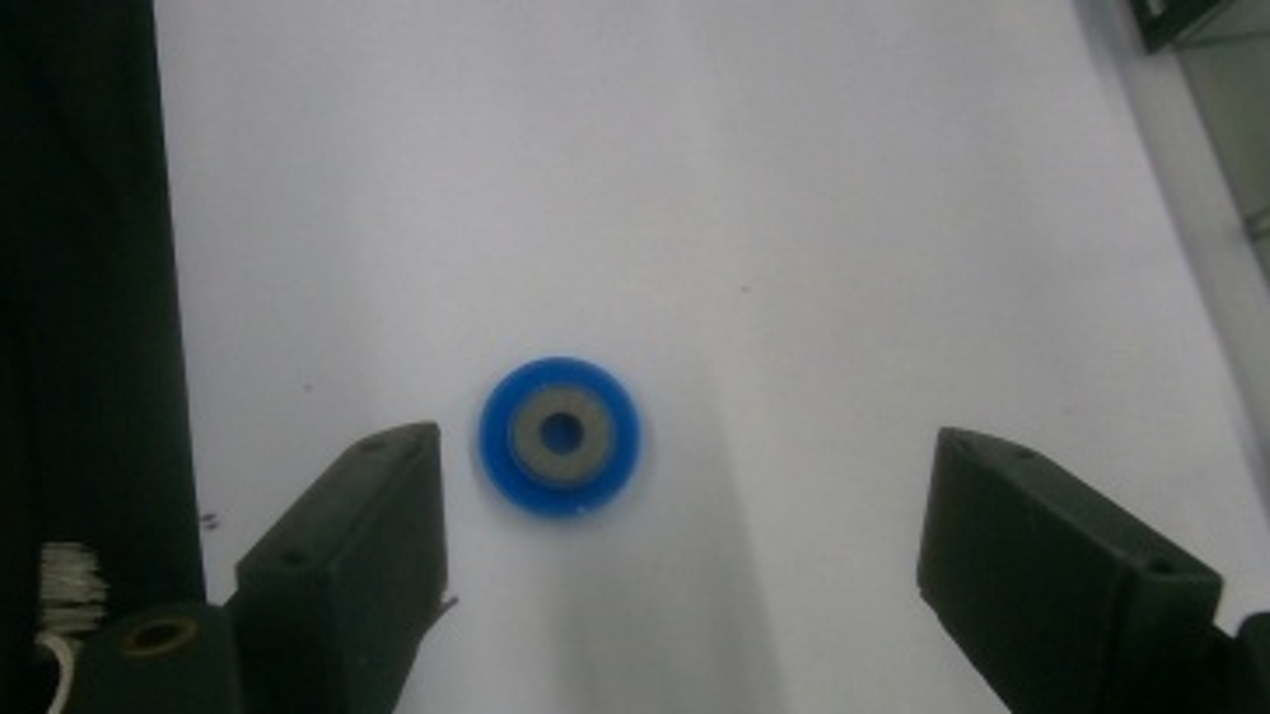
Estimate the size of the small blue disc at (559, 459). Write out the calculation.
Physical size ≈ 3.0 cm
Edge pixels: (559, 358), (559, 516)
Apparent size = 516 − 358 = 158 px
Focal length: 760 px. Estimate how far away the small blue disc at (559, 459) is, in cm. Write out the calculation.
Distance from the camera = focal length × physical size ÷ apparent size = 760 × 3.0 ÷ 158 = 14.4 cm
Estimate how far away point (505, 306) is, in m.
0.150
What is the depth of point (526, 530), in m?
0.142
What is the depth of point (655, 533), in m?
0.144
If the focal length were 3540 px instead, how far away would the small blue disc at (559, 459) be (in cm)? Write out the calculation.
Distance from the camera = focal length × physical size ÷ apparent size = 3540 × 3.0 ÷ 158 = 67.2 cm
